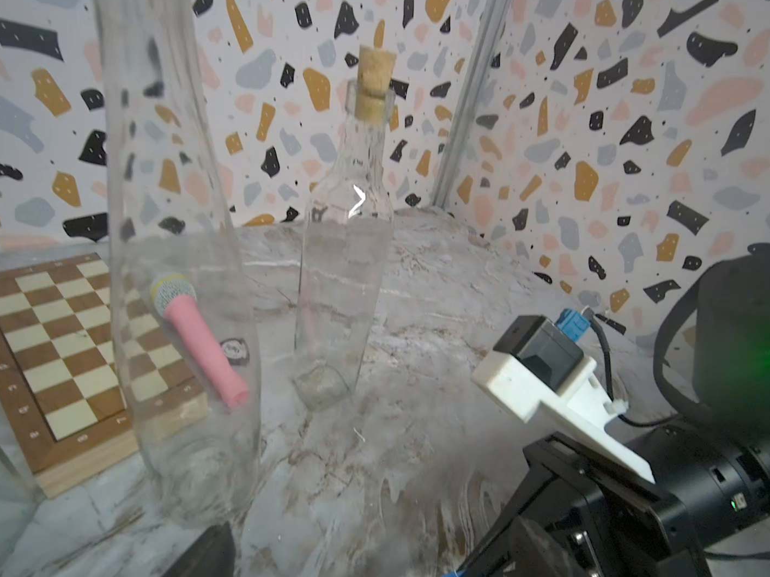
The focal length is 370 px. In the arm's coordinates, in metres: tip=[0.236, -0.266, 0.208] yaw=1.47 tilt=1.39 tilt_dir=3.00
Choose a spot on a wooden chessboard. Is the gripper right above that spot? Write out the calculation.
Wooden chessboard: pixel (55, 343)
Going straight down, the gripper lands: below the picture
Error right in the picture ≈ -0.247 m
Error up in the picture ≈ 0.202 m
Picture right, in the arm's axes = (cos(yaw), sin(yaw)) = (cos(1.47), sin(1.47)) = (0.101, 0.995)
Picture up, in the arm's axes = (-sin(yaw), cos(yaw)) = (-0.995, 0.101)
Move = error right × picture right + error up × picture up = -0.247 × (0.101, 0.995) + 0.202 × (-0.995, 0.101) = (-0.226, -0.225) m
New position = tip + move = (0.236, -0.266) + (-0.226, -0.225) = (0.010, -0.491) m
Distance to move = √((-0.226)² + (-0.225)²) = 0.319 m
Lined up (within 0.02 m)? 0.319 ≥ 0.02, so no
